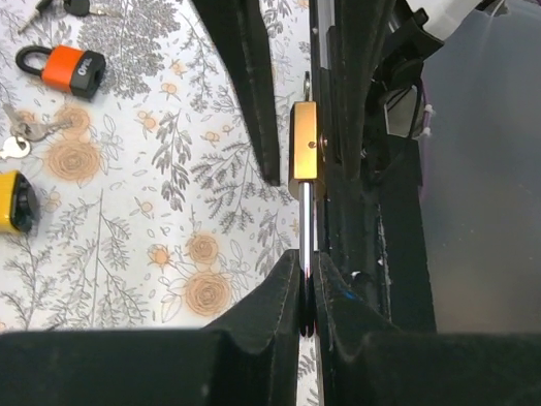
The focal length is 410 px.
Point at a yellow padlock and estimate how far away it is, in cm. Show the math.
Location: (8, 201)
Opposite edges: (13, 170), (13, 232)
Size in pixels = 232 − 170 = 62 px
True size ≈ 5.0 cm
Distance from the camera = focal length × true size / size in pixels = 410 × 5.0 / 62 = 33.1 cm
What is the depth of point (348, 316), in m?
0.087
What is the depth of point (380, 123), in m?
0.492
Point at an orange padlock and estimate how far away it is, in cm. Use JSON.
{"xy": [66, 68], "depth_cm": 36.9}
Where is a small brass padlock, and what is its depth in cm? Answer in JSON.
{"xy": [306, 143], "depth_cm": 12.7}
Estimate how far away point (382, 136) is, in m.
0.487
